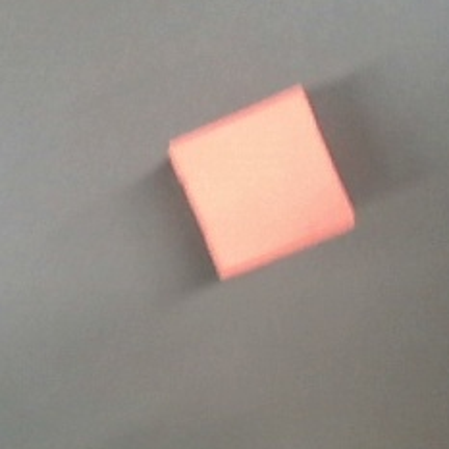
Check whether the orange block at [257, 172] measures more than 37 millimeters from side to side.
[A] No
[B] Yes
B

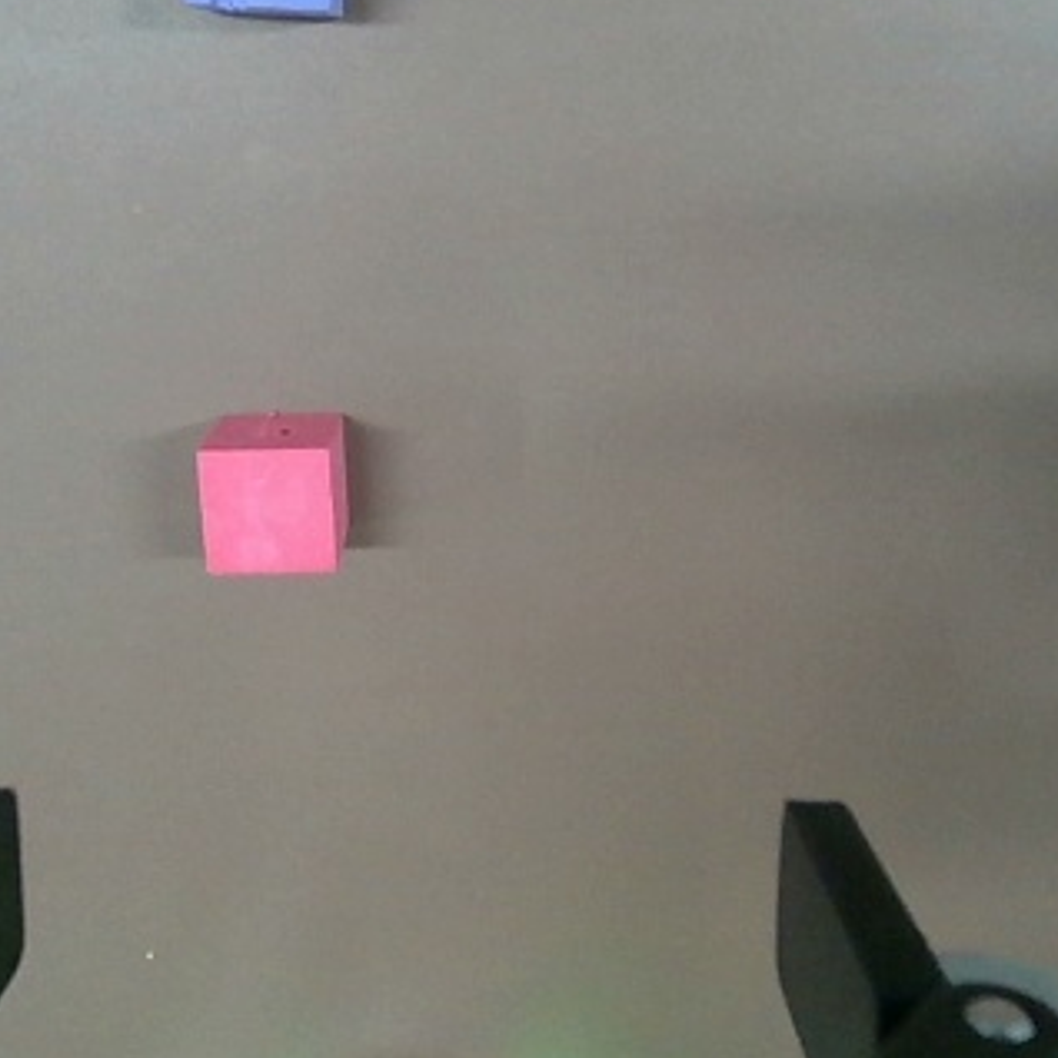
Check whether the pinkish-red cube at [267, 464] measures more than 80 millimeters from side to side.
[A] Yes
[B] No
B

